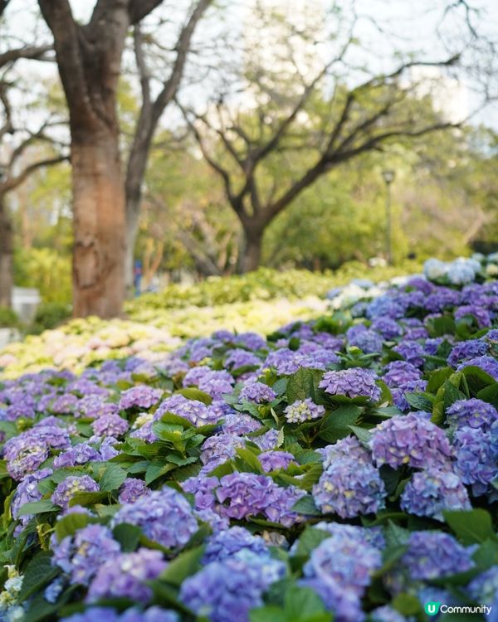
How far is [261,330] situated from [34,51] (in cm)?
769

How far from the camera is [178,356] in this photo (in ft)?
13.1

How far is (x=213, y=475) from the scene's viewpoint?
73.2 inches

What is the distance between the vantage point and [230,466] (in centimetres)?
186

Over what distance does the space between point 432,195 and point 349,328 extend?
110 ft

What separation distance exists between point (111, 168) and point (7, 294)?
1152 centimetres

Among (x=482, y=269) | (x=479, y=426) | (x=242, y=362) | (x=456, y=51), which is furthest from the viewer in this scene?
(x=456, y=51)

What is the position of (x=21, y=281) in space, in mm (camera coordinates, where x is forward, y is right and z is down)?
(25219, -9237, -1195)

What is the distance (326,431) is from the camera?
2.20m

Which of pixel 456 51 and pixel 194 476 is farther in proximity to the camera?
pixel 456 51

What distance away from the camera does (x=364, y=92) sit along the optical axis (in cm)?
1266

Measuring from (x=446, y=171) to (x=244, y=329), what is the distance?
12.2 metres

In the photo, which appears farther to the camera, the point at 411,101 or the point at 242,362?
the point at 411,101

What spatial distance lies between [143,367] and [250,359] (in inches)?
32.0

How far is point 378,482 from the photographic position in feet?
5.35

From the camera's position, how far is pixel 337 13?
7094mm

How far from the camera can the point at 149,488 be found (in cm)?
204

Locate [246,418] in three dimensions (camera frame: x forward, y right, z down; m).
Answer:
(2.31, -0.01, 0.40)

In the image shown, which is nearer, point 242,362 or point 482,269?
point 242,362

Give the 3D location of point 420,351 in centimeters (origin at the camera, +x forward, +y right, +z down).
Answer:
(292, 80, 19)

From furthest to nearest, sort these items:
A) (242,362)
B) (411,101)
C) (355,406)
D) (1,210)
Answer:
(1,210), (411,101), (242,362), (355,406)

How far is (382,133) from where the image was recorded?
48.8 feet

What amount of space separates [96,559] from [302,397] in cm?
110
